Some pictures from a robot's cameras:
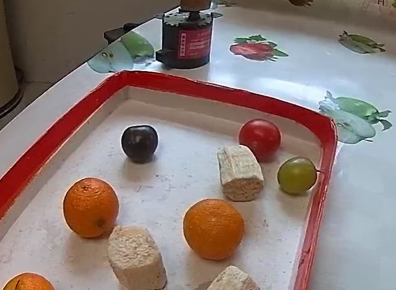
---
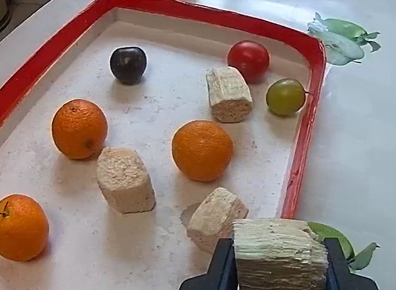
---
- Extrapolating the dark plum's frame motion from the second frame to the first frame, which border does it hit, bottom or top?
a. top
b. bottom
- b.
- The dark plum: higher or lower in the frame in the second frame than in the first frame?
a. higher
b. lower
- a.
